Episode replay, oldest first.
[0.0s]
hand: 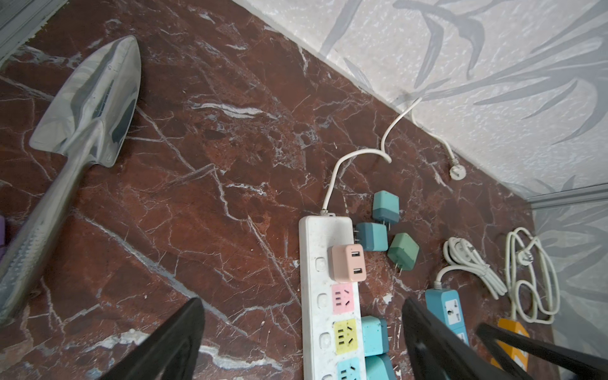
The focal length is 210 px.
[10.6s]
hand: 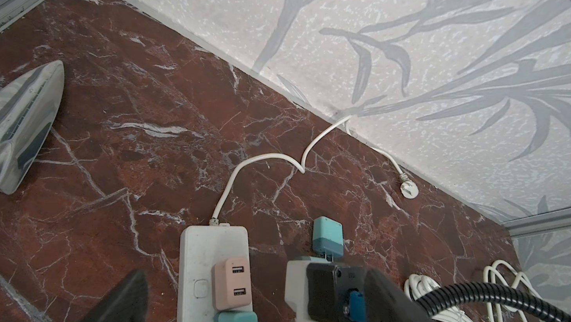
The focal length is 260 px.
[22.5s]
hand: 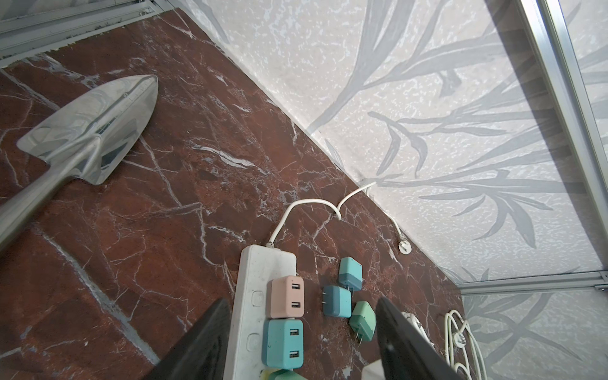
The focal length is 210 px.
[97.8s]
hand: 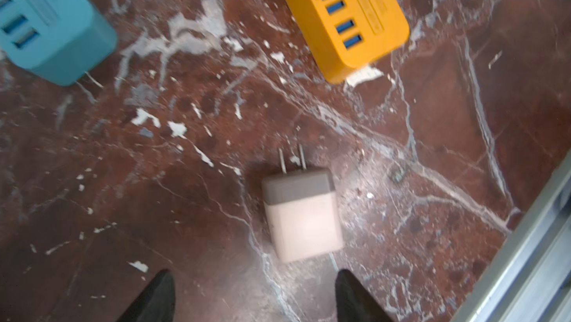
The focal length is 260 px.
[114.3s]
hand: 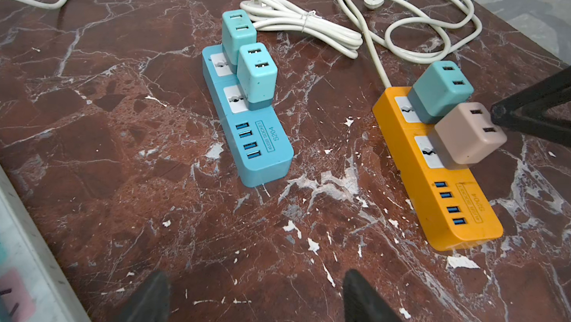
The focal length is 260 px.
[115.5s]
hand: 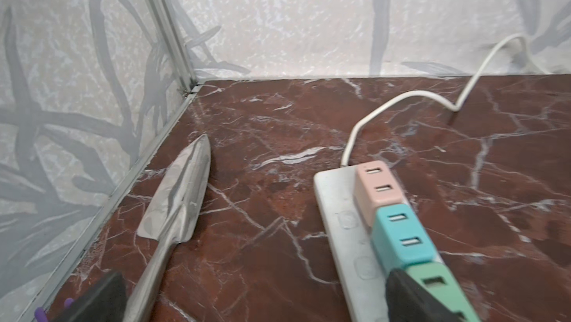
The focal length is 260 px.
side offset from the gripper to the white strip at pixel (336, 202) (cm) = right by 8.0
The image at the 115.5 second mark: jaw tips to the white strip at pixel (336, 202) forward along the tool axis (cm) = 14.2
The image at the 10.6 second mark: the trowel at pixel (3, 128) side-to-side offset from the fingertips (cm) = left by 26.4
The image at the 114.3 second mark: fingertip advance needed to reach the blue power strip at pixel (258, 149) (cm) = 14.6
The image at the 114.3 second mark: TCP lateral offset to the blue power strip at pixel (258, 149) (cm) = right by 0.3
